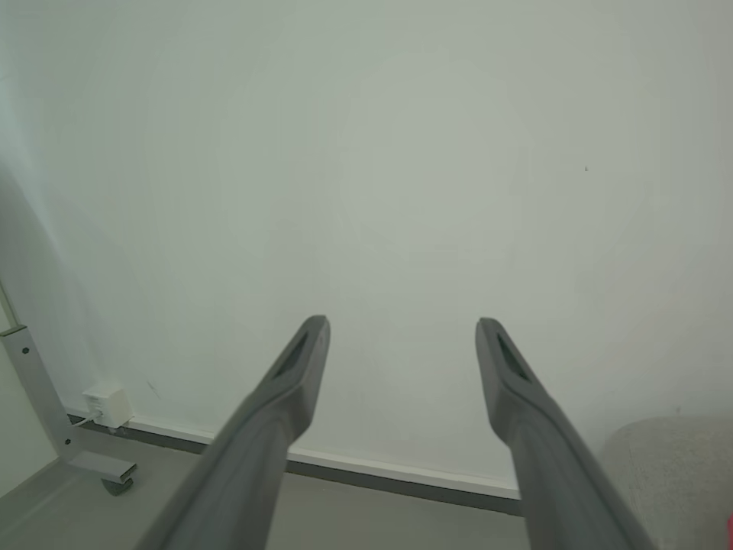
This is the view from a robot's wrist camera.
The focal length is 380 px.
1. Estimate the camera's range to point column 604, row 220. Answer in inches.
It's roughly 17.3 in from the lens.
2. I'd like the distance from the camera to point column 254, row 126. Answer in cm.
Estimated at 59.2 cm.
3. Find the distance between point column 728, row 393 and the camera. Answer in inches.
Somewhere near 17.0 in.
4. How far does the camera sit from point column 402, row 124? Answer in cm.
Close to 50.6 cm.
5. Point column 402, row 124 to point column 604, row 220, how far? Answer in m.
About 0.287 m apart.
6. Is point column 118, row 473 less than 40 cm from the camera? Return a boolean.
false
